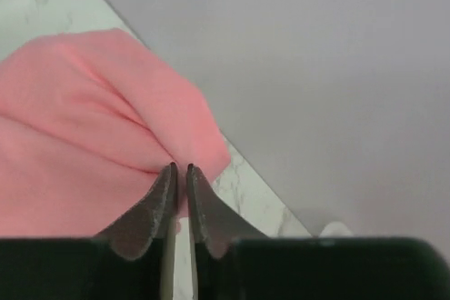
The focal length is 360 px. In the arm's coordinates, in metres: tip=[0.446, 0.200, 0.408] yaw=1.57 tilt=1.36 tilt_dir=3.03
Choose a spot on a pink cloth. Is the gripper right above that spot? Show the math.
Pink cloth: pixel (135, 121)
Going straight down, the gripper lands at: (45, 264)
Gap right in the picture: about -0.012 m (measured parallel to the ground, though from here the point appears right of the landing spot)
Gap up in the picture: about 0.036 m
Picture right, in the arm's axes = (cos(yaw), sin(yaw)) = (cos(1.57), sin(1.57)) = (0.001, 1.000)
Picture up, in the arm's axes = (-sin(yaw), cos(yaw)) = (-1.000, 0.001)
Move = gap right * picture right + gap up * picture up = -0.012 * (0.001, 1.000) + 0.036 * (-1.000, 0.001) = (-0.036, -0.012) m
New position = tip + move = (0.446, 0.200) + (-0.036, -0.012) = (0.410, 0.188) m
Length of the move = sqrt((-0.036)^2 + (-0.012)^2) = 0.038 m
Lined up (within 0.02 m)? 0.038 >= 0.02, so no
